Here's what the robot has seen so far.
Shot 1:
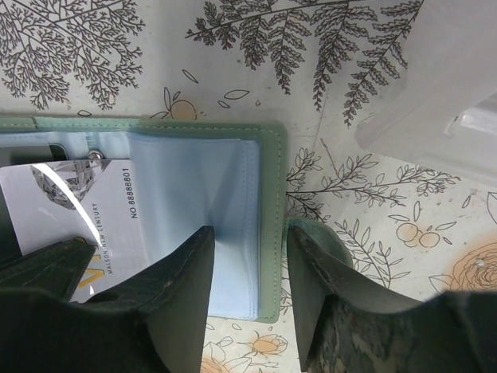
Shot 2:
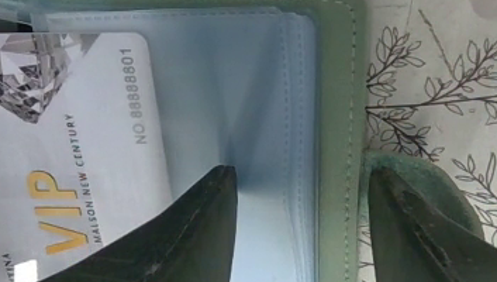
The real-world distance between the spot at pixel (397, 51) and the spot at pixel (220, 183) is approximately 5 cm.
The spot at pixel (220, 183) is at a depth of 13 cm.
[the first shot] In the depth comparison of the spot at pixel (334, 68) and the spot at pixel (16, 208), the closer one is the spot at pixel (334, 68).
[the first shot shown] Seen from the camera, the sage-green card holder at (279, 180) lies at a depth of 14 cm.
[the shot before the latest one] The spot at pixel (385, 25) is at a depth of 11 cm.
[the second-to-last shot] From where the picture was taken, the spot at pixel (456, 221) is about 14 cm away.
